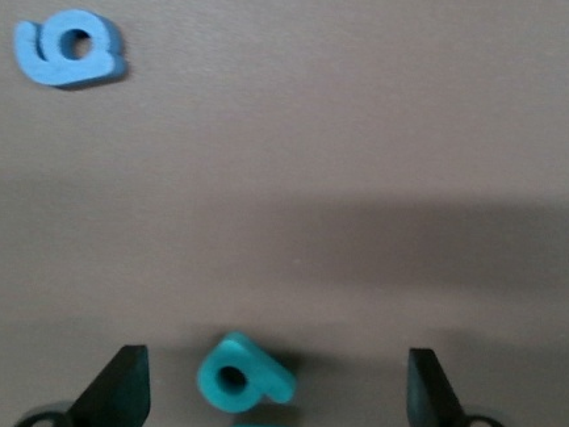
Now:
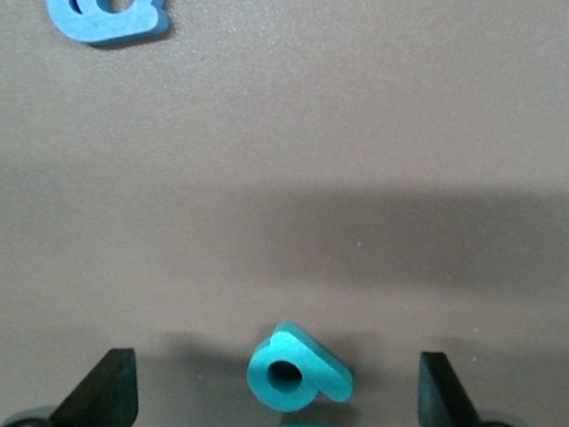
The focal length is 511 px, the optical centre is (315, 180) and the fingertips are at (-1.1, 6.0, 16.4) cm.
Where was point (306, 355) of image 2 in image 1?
[252, 361]
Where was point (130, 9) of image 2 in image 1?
[89, 56]
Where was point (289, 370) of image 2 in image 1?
[236, 375]
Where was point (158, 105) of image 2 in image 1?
[117, 139]
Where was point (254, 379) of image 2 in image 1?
[204, 382]
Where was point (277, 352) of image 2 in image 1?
[225, 359]
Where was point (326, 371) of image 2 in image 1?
[269, 375]
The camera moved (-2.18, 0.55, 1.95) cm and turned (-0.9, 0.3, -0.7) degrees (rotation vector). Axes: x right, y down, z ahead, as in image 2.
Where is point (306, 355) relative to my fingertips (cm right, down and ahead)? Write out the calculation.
Match in image 1: (252, 361)
Lens distortion: small
With the camera's turn undone = (252, 361) rotated by (0.9, -0.3, 0.7) degrees = (247, 351)
Shift in x = 247 − 306 = -59 px
Pixels from centre = 247 − 315 = -68 px
Depth = (focal length × move right − pixels from centre × move ahead) ÷ shift = (511 × (-2.18) − (-68) × 1.95) ÷ (-59) = (-1113.98 − (-132.6)) ÷ (-59) = -981.38 ÷ (-59) = 16.6 cm
Right of the camera = (x − centre x) × depth ÷ focal length = (306 − 315) × 16.6 ÷ 511 = -0.3 cm
Down from the camera = (y − centre y) × depth ÷ focal length = (355 − 180) × 16.6 ÷ 511 = 5.7 cm
From the fingertips = (right, down, depth) − fingertips = (-0.3, 5.7, 16.6) − (-1.1, 6.0, 16.4) = (0.8, -0.3, 0.2) cm
Between the fingers? yes
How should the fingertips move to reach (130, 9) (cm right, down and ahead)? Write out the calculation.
Match in image 1: (89, 56)
Lens distortion: small
With the camera's turn undone = (89, 56) rotated by (0.9, -0.3, 0.7) degrees = (86, 44)
Shift in x = 86 − 130 = -44 px
Pixels from centre = 86 − 315 = -229 px
Depth = (focal length × move right − pixels from centre × move ahead) ÷ shift = (511 × (-2.18) − (-229) × 1.95) ÷ (-44) = (-1113.98 − (-446.55)) ÷ (-44) = -667.43 ÷ (-44) = 15.2 cm
Right of the camera = (x − centre x) × depth ÷ focal length = (130 − 315) × 15.2 ÷ 511 = -5.5 cm
Down from the camera = (y − centre y) × depth ÷ focal length = (9 − 180) × 15.2 ÷ 511 = -5.1 cm
From the fingertips = (right, down, depth) − fingertips = (-5.5, -5.1, 15.2) − (-1.1, 6.0, 16.4) = (-4.4, -11.1, -1.2) cm
Between the fingers? no
